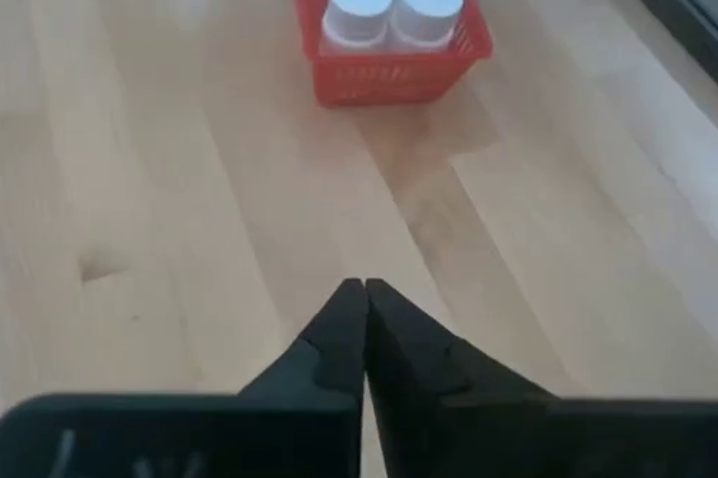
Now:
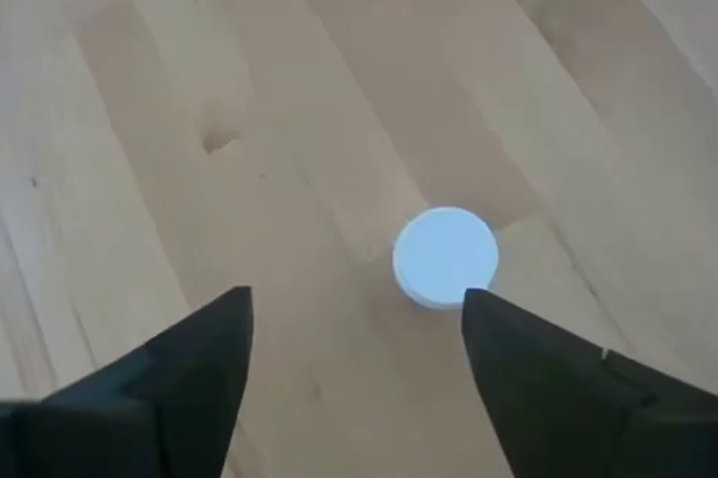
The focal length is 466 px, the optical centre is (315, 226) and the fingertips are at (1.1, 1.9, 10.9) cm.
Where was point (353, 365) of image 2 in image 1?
out of view
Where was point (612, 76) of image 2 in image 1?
[465, 286]
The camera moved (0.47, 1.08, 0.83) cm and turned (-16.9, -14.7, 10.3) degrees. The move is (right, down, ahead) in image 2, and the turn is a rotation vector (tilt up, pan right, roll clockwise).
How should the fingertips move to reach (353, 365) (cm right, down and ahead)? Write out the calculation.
Match in image 1: out of view, so can't triangulate
Depth by eye ≈ 23.8 cm
Right of the camera = (x - centre x) * depth / focal length = (353 - 315) * 23.8 / 466 = 1.9 cm
Down from the camera = (y - centre y) * depth / focal length = (365 - 226) * 23.8 / 466 = 7.1 cm
From the fingertips = (right, down, depth) - fingertips = (1.9, 7.1, 23.8) - (1.1, 1.9, 10.9) = (0.8, 5.2, 12.9) cm
Between the fingers? no
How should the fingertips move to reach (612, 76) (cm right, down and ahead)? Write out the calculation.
Match in image 1: (465, 286)
Lens distortion: small
With the camera's turn undone = (465, 286) rotated by (16.9, 14.7, -10.3) degrees = (613, 102)
Disparity in y = 102 - 76 = 26 px
Pixels from centre = 102 - 226 = -124 px
Depth = (focal length * move down - pixels from centre * move ahead) / disparity = (466 * 1.08 - (-124) * 0.83) / 26 = (503.28 - (-102.92)) / 26 = 606.2 / 26 = 23.3 cm
Right of the camera ≈ 15.1 cm
Down from the camera ≈ -7.6 cm
From the fingertips = (right, down, depth) - fingertips = (15.1, -7.6, 23.3) - (1.1, 1.9, 10.9) = (14.0, -9.5, 12.4) cm
Between the fingers? no
